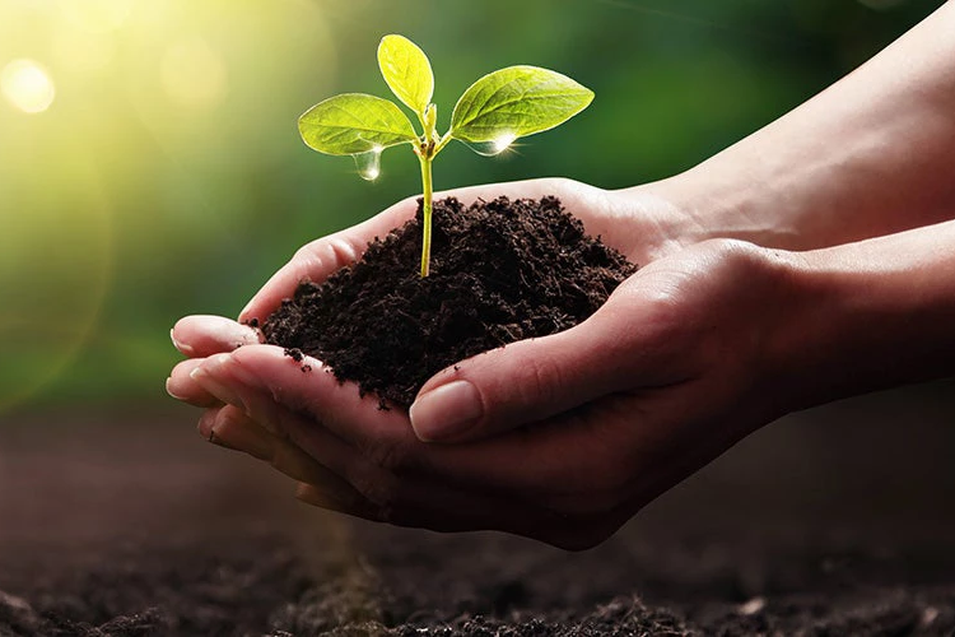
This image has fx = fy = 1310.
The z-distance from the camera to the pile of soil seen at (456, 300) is 35.5 cm.
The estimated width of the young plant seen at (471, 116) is 8.1 cm.
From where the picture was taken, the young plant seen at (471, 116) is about 36.1 cm away.
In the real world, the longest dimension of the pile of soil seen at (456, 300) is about 10.1 cm.
